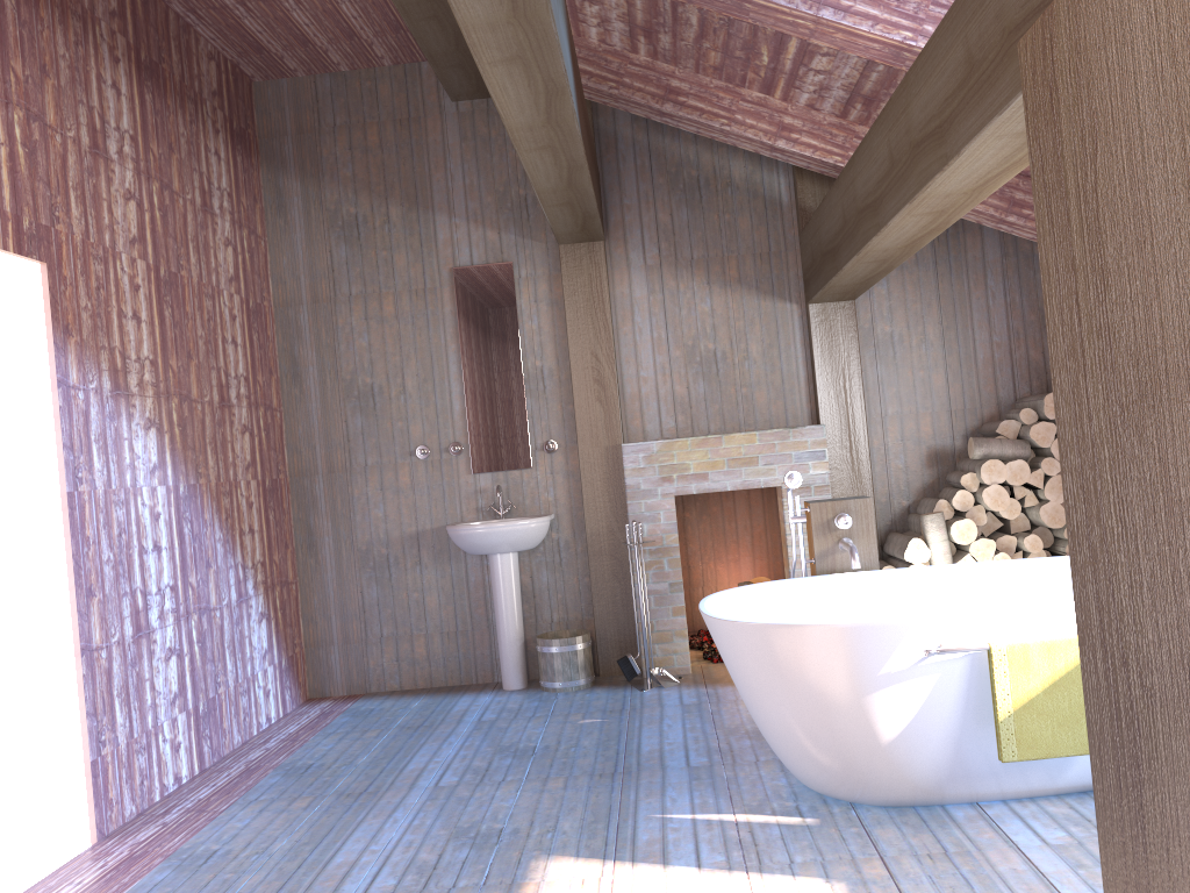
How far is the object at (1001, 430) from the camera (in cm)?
562.9
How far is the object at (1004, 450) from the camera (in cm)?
543.4
